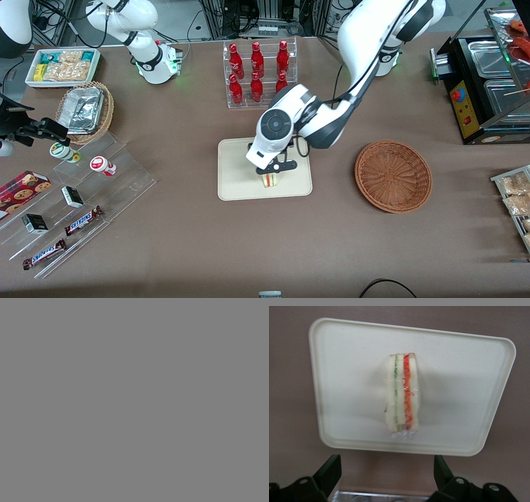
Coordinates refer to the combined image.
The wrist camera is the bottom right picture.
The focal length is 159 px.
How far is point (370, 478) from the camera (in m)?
0.418
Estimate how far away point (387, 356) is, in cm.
30.0
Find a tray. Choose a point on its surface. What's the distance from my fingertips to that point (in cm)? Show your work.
Where the fingertips would meet: pixel (388, 456), depth ≈ 16.3 cm
Tray: pixel (346, 367), depth ≈ 30.6 cm
Forward = object depth - fingertip depth = 30.6 - 16.3 = 14.3 cm
Right of the fingertips ≈ -9.2 cm
Down from the fingertips ≈ -12.7 cm
Total distance = sqrt(forward^2 + right^2 + down^2) = sqrt(14.3^2 + (-9.2)^2 + (-12.7)^2) = 21.2 cm
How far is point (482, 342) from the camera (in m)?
0.293
